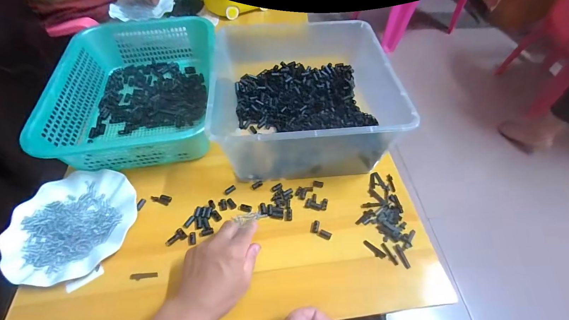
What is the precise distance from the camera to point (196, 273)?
1.140 feet

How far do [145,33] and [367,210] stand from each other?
0.637m

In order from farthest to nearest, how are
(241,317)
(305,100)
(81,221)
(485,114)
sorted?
1. (485,114)
2. (305,100)
3. (81,221)
4. (241,317)

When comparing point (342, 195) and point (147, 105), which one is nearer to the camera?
point (342, 195)

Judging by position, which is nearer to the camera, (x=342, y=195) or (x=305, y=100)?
(x=342, y=195)

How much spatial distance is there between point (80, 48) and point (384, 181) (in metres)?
0.678

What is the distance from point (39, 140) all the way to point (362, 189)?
0.530 metres

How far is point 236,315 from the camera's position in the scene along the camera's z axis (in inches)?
14.31

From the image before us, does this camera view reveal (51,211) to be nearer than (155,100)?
Yes

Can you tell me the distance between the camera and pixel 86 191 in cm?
47.7

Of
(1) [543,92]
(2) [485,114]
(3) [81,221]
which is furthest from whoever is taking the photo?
(2) [485,114]

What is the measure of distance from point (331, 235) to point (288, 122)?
0.243 m

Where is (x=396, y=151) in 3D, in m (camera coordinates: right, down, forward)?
(0.463, -0.036, 1.168)

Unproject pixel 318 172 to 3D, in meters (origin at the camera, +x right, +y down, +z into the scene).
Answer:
(0.060, 0.022, 0.506)

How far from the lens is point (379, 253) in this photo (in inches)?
16.53

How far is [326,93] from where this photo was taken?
583 millimetres

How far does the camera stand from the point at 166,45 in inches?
27.08

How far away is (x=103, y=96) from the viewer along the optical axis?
628 mm

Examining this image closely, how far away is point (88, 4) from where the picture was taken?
936mm

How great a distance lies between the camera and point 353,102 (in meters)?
0.590

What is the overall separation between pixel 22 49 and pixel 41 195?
1.738 feet

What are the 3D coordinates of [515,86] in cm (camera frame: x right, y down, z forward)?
(105.1, -33.7, 128.8)

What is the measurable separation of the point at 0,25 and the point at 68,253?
63.6cm
